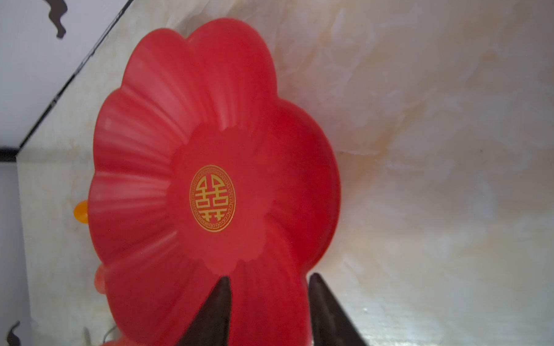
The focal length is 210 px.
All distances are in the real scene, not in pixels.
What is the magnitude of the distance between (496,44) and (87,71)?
0.481 metres

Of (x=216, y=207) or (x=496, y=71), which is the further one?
(x=216, y=207)

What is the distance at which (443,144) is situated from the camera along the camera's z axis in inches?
4.71

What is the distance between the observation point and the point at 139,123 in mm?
194

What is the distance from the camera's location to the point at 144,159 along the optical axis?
20.6cm

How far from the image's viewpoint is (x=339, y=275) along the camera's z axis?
0.147 m

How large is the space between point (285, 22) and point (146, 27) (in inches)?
7.72

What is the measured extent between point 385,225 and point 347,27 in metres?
0.126

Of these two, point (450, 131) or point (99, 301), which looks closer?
point (450, 131)

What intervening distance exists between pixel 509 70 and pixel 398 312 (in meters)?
0.137

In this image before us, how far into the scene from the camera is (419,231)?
126 millimetres

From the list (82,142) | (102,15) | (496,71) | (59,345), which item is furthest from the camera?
(59,345)

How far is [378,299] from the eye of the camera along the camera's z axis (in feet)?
0.448

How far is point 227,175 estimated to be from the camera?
17.6cm

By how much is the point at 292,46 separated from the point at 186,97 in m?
0.098

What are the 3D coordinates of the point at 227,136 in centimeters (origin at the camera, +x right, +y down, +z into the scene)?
(-4.3, -2.9, 17.4)

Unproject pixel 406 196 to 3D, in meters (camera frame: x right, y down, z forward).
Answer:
(0.078, 0.013, 0.128)

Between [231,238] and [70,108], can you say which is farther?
[70,108]

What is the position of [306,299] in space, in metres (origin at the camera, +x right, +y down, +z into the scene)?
(0.011, 0.044, 0.078)

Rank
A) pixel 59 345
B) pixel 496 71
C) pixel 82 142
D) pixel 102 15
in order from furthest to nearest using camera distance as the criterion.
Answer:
1. pixel 59 345
2. pixel 82 142
3. pixel 102 15
4. pixel 496 71

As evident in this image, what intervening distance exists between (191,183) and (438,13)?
214 mm

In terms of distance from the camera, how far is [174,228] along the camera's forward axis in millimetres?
205

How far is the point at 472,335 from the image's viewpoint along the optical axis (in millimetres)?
116
